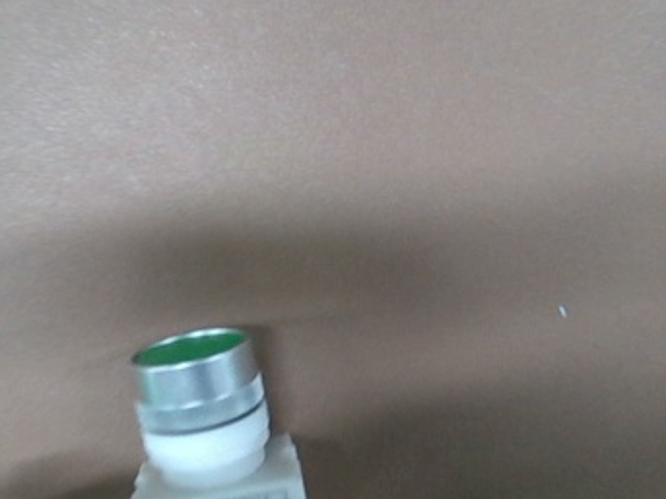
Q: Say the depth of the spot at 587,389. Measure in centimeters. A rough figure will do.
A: 20 cm, roughly.
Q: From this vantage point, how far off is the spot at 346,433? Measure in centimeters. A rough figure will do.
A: Maybe 19 cm.
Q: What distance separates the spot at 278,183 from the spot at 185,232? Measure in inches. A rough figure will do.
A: approx 1 in
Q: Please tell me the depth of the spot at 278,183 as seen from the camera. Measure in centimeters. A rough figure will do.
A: Maybe 18 cm.
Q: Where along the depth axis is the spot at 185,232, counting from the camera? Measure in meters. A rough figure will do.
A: About 0.18 m.
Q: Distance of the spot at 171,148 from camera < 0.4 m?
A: yep
